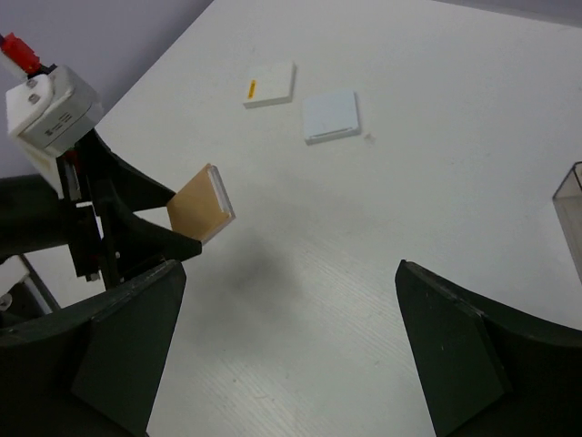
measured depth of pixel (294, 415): 14.0 inches.
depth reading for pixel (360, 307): 15.0 inches.
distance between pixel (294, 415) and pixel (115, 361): 12.3 inches.
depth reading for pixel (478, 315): 3.3 inches.
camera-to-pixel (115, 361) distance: 3.6 inches.
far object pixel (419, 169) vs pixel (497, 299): Pixel (419, 169).
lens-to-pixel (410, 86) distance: 19.0 inches.
